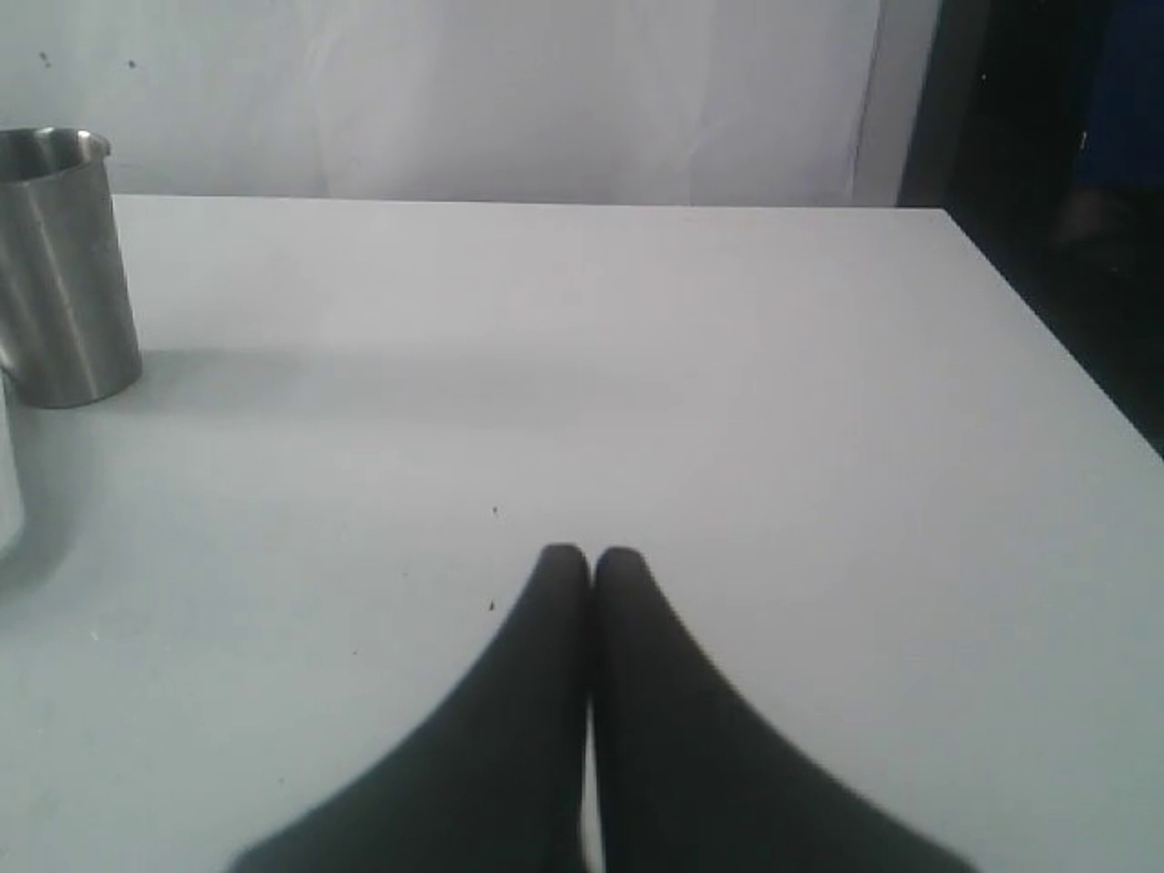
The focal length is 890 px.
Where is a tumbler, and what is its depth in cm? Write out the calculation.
Location: (59, 264)
Opposite edges: (70, 130), (70, 406)
Apparent size = 406 − 130 = 276 px
Physical size ≈ 14.0 cm
Depth = focal length × physical size ÷ apparent size = 890 × 14.0 ÷ 276 = 45.1 cm
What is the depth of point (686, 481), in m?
0.42
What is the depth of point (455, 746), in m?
0.07
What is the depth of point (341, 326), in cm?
54.6
